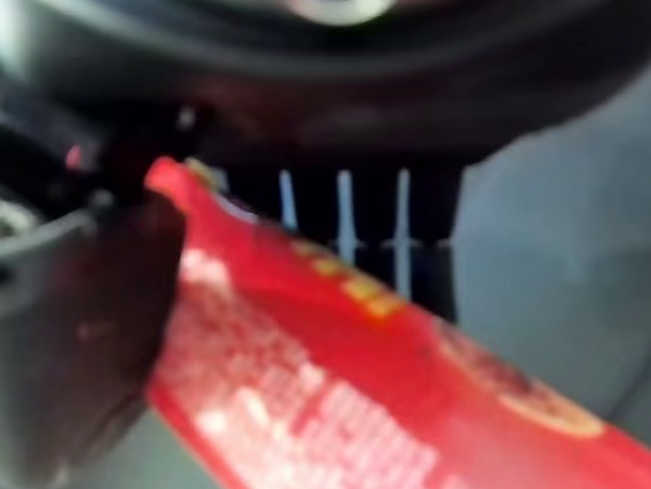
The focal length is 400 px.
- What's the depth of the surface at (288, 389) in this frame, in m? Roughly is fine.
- 0.08 meters.
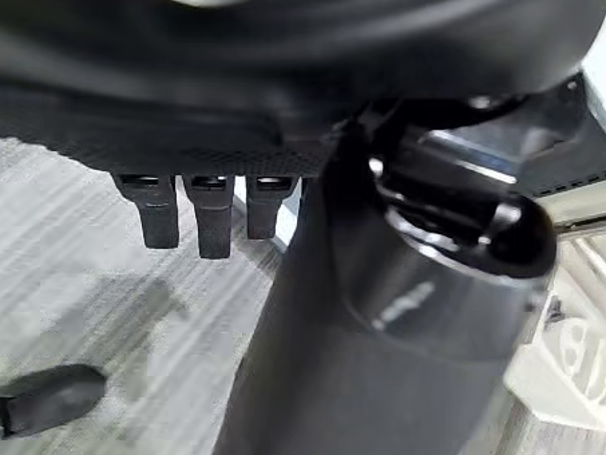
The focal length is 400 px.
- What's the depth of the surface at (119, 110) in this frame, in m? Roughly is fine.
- 0.06 meters.
